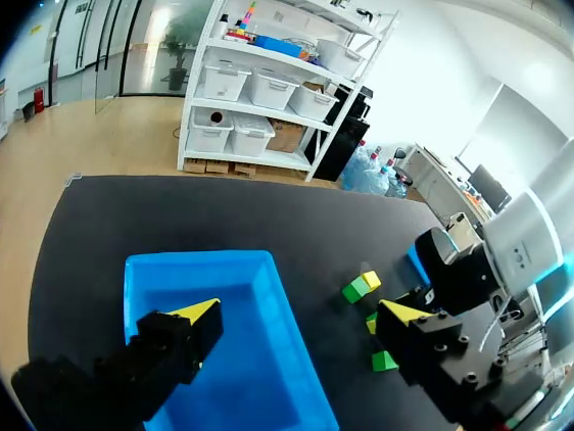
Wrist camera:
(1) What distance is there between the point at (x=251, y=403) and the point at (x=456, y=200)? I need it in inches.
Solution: 122.9 inches
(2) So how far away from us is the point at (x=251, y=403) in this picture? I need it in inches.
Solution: 6.9 inches
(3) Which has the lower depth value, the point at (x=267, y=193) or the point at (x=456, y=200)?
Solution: the point at (x=267, y=193)
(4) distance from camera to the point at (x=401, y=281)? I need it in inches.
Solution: 16.0 inches
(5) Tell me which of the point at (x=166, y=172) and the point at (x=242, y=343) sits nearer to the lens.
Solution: the point at (x=242, y=343)
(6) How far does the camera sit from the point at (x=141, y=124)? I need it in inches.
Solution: 63.2 inches
